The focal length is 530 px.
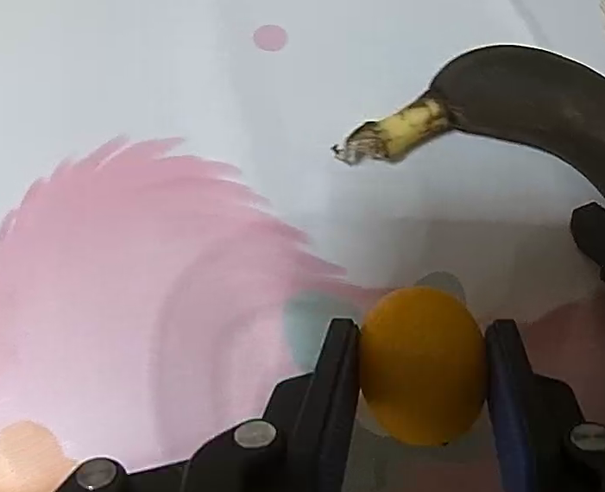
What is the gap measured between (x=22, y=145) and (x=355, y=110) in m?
0.116

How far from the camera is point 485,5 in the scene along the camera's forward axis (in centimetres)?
19.9

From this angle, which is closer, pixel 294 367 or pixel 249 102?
pixel 294 367

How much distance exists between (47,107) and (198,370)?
0.102 meters

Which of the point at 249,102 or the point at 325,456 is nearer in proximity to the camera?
the point at 325,456

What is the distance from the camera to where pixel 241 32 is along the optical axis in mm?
182

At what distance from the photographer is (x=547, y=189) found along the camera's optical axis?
0.175 metres

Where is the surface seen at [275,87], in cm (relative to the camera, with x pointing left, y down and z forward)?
(1.0, -5.3, 17.6)

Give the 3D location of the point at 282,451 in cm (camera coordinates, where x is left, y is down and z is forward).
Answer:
(0.4, 3.2, 8.0)

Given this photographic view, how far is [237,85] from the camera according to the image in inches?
6.90

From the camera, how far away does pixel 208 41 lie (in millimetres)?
180

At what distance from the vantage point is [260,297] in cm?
15.5

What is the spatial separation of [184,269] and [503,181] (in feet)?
0.362

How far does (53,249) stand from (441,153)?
13.2cm

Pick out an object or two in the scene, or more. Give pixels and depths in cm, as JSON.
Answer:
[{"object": "cartoon tablecloth", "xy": [116, 50], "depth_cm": 17.5}, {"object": "banana", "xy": [590, 119], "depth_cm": 15.4}, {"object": "small orange fruit", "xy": [424, 367], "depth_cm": 10.8}]

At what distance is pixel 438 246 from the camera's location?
16.5 cm

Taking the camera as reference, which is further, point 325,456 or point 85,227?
point 85,227

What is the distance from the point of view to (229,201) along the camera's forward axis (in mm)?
163
